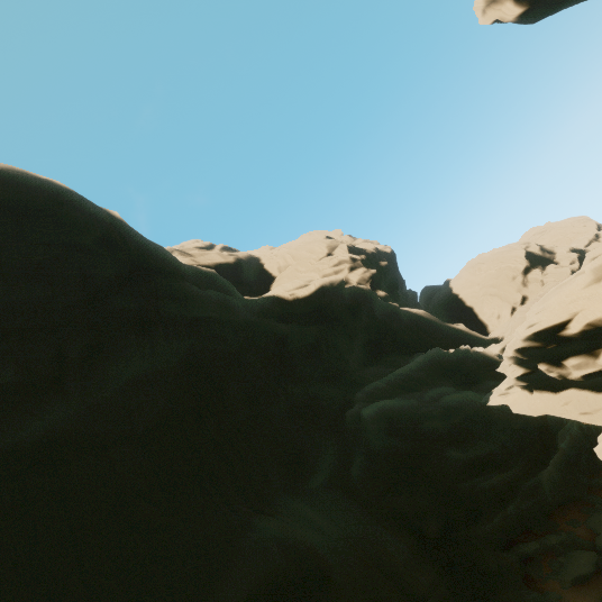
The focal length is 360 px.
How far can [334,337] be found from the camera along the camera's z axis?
3064cm

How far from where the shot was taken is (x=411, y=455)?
18.2 m

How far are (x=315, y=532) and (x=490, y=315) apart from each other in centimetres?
4206

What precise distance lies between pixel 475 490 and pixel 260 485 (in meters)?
10.3

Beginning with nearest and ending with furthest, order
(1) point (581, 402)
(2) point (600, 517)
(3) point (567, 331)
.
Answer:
(3) point (567, 331)
(1) point (581, 402)
(2) point (600, 517)

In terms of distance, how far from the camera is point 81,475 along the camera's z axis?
43.3 ft

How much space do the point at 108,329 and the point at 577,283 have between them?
18.3 m

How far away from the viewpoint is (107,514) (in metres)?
12.7

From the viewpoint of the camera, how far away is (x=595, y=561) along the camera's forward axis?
1646cm

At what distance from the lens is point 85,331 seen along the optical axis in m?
16.3

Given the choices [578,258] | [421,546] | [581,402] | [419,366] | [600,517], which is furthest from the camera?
[578,258]

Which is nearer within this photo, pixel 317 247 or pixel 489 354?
pixel 489 354

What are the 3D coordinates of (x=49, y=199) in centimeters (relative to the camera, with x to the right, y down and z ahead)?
(-1499, -602, 2084)

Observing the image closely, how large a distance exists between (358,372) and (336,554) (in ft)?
53.4

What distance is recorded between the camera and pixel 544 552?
1801 cm

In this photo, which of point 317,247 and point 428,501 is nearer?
point 428,501

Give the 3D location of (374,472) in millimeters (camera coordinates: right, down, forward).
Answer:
(3871, 9155, 19010)

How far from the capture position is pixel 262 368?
943 inches

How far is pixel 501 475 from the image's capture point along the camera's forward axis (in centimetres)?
1778

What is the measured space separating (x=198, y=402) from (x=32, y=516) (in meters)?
8.71

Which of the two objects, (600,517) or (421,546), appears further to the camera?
(600,517)

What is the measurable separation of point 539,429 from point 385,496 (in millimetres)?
8117

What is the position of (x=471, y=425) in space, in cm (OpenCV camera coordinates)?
(786, 581, 1696)
